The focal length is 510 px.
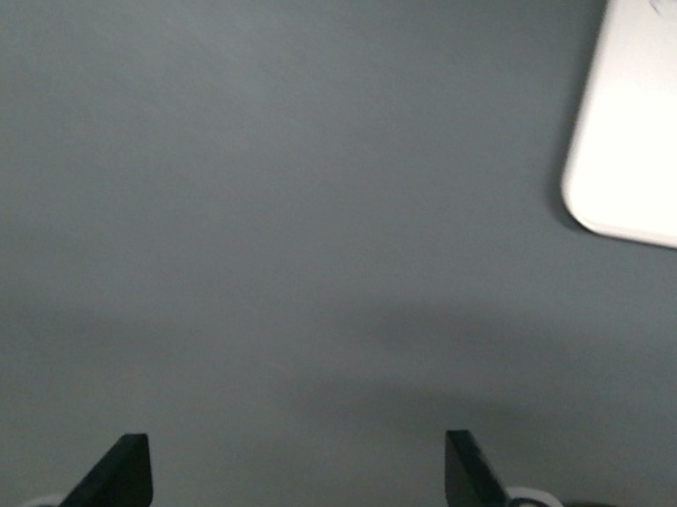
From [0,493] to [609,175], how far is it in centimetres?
58.6

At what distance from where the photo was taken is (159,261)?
0.406 m

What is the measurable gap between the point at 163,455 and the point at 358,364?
0.628ft

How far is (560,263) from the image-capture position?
39.8 cm

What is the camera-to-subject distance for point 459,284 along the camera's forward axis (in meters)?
0.403

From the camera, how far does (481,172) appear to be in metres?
0.389

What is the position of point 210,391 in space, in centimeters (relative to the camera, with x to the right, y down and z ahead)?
(-10.9, 11.7, 42.3)

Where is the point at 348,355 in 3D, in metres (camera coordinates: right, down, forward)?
(0.008, 0.084, 0.415)

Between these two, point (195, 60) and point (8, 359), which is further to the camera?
point (8, 359)

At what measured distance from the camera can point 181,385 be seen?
0.423 metres

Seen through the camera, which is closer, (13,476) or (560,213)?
(560,213)

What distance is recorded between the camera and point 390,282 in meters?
0.404

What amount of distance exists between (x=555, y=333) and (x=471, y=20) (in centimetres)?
24.9

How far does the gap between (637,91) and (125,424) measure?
487mm

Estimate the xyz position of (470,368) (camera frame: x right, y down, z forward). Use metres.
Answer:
(0.108, 0.095, 0.414)

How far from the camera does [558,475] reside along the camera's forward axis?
42.7 cm

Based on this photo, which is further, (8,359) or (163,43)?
(8,359)

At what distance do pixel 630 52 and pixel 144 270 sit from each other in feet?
1.321

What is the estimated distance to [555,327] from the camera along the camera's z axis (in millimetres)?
407

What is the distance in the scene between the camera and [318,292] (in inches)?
16.03

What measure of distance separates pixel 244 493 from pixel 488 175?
0.340m
